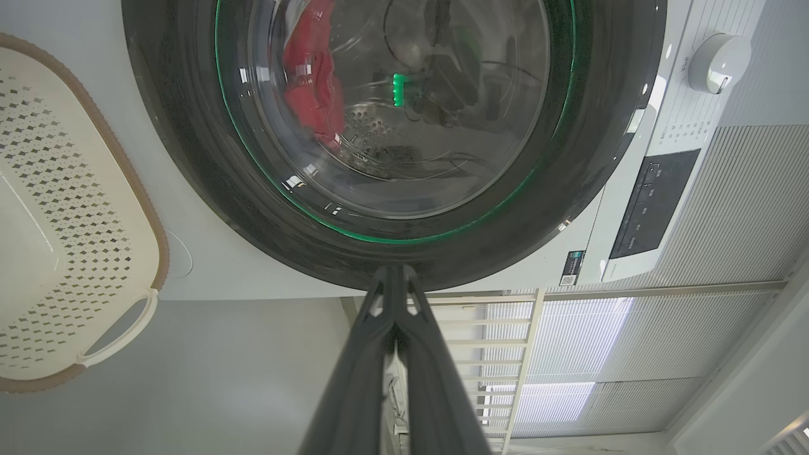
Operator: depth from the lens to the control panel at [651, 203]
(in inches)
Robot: roughly 14.4 inches
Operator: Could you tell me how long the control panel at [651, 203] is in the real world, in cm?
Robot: roughly 13.1 centimeters
